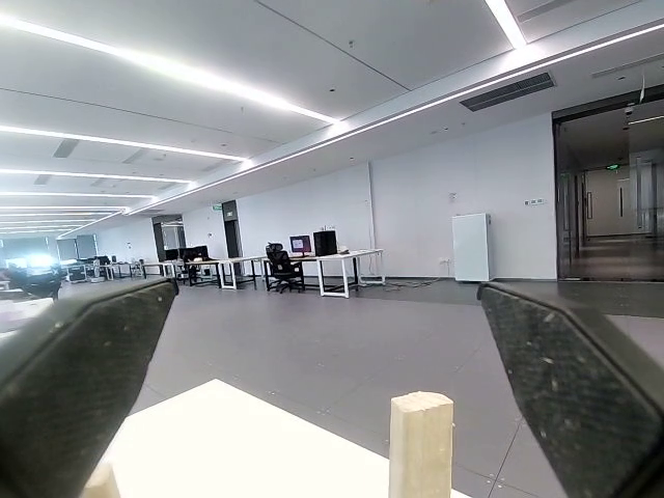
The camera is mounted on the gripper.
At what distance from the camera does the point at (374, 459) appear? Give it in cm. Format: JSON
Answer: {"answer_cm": 43.9}
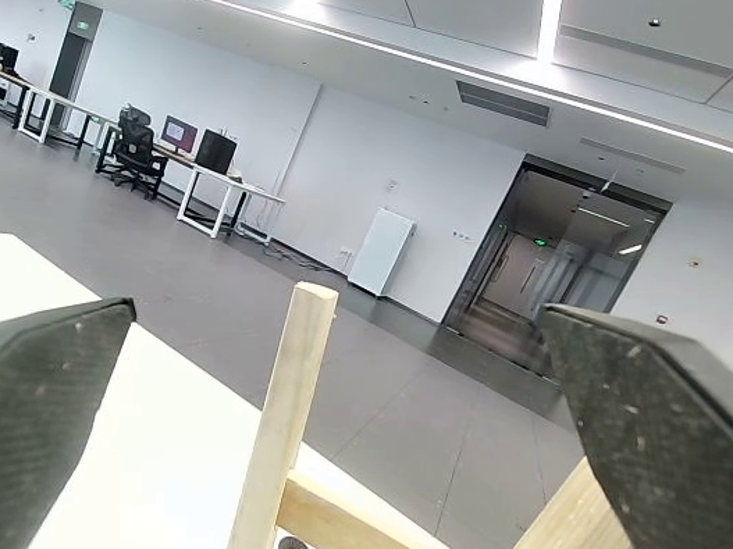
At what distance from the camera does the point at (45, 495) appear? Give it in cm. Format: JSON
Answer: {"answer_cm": 6.2}
